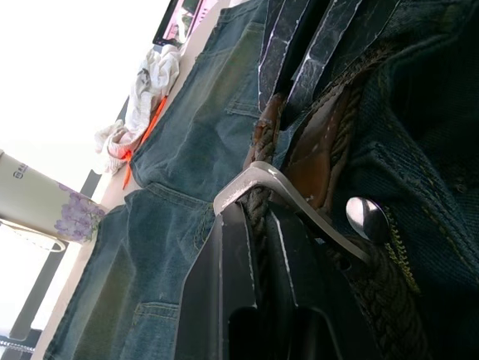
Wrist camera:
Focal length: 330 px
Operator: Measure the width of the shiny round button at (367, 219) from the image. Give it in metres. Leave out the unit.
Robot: 0.011
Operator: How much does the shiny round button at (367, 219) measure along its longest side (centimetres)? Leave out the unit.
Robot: 1.7
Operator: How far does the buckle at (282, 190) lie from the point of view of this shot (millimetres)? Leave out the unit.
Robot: 89
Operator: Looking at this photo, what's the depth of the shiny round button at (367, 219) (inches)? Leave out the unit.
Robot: 4.1
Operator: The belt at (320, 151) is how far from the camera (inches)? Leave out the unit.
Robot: 4.1
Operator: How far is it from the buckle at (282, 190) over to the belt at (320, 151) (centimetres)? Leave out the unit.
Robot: 2.4
